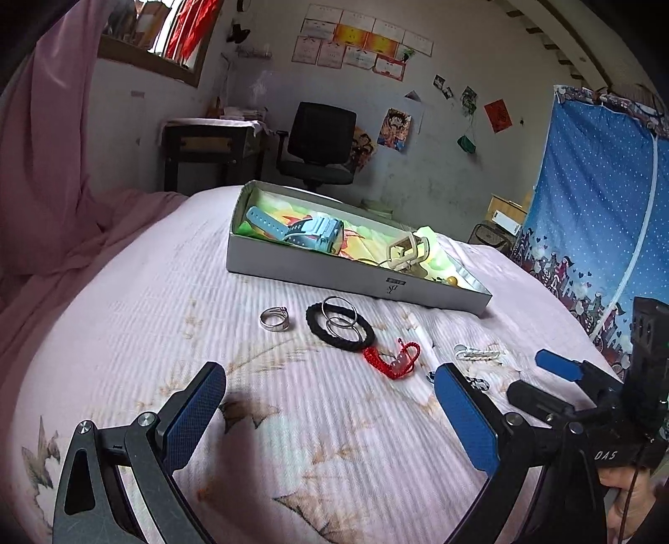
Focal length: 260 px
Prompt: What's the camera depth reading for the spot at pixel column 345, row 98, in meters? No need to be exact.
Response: 1.7 m.

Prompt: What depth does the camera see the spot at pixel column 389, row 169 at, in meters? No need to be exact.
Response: 2.1 m.

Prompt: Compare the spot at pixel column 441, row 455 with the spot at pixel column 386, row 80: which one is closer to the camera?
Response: The spot at pixel column 441, row 455.

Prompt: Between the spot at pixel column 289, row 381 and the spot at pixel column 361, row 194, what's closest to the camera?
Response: The spot at pixel column 289, row 381.

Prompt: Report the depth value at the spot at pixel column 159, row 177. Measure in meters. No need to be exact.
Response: 0.9 m.

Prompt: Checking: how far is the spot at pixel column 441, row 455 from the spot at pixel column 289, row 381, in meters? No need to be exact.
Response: 0.1 m.

